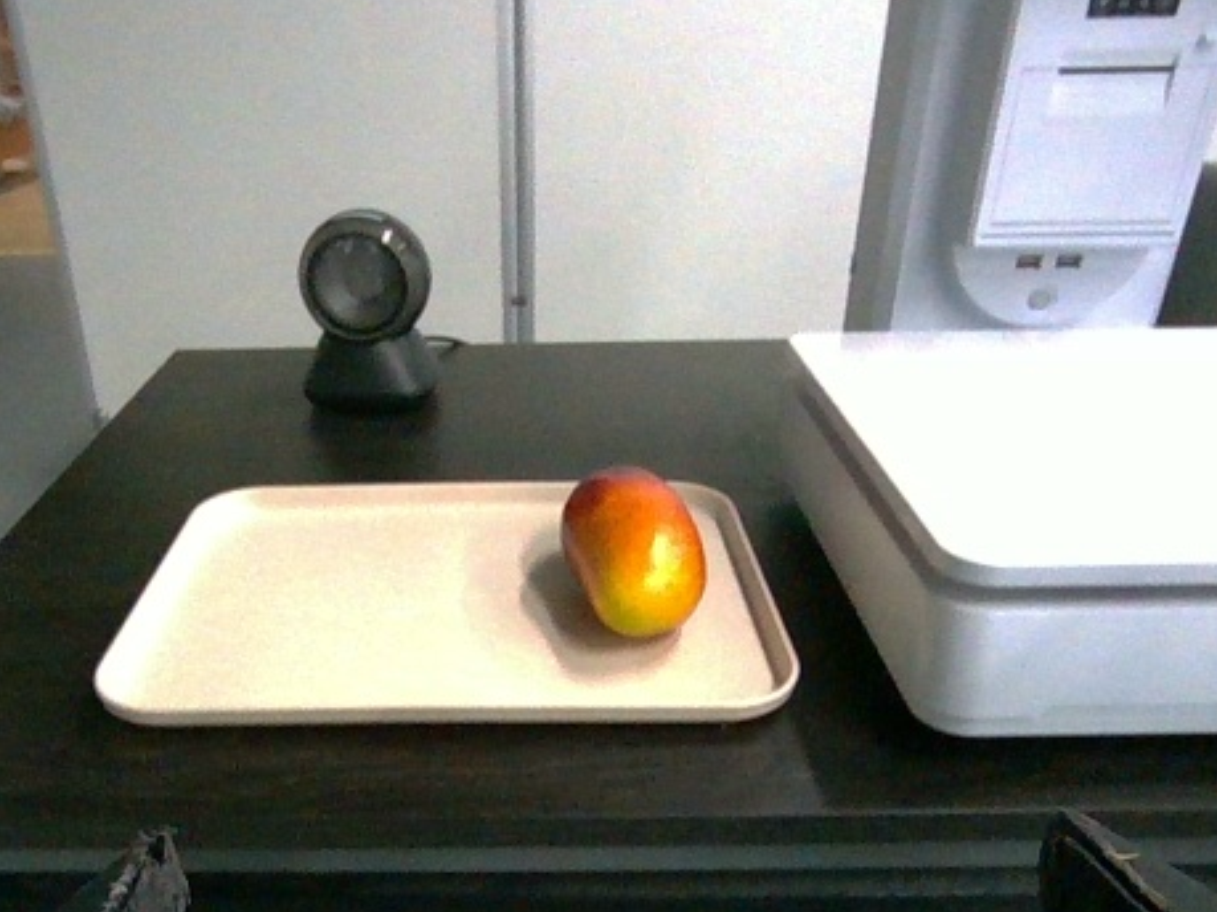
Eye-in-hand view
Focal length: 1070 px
Input: The mango narrower than 3 centimetres?
Output: no
Input: Horizontally in the photo, is the path from the mango to the tray at [306, 600] to the right or to the left?
Output: left
